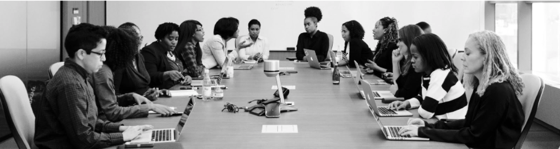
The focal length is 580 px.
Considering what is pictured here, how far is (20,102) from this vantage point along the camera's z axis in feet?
8.68

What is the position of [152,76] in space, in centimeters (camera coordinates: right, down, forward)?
(-106, 2, 480)

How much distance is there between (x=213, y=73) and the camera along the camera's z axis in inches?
226

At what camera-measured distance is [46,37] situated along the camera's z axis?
20.1 feet

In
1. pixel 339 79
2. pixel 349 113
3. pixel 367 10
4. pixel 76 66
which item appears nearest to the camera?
pixel 76 66

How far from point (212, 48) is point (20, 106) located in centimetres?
377

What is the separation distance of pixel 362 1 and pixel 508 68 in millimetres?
6198

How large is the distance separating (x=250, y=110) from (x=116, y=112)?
27.7 inches

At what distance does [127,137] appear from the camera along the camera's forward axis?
2.40 meters

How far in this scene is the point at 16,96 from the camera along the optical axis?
8.63ft

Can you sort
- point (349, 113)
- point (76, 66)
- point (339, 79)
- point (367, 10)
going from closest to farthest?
point (76, 66), point (349, 113), point (339, 79), point (367, 10)

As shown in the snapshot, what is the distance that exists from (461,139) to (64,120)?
1614mm

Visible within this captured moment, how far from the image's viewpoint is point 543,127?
5.62m

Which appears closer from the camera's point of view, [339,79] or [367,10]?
[339,79]

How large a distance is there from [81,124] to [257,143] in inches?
27.9

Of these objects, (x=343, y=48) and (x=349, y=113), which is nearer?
(x=349, y=113)

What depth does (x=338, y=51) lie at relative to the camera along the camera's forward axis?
7.32 m

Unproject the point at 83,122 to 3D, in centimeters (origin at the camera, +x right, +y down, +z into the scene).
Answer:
(-78, 19, 229)

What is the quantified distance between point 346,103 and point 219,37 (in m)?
3.19

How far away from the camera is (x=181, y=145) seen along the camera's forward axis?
7.46ft

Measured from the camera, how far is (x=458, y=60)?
4.90m

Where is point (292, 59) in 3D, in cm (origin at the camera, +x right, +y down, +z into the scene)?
(17, -20, 768)

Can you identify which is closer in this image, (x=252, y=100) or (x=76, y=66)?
(x=76, y=66)
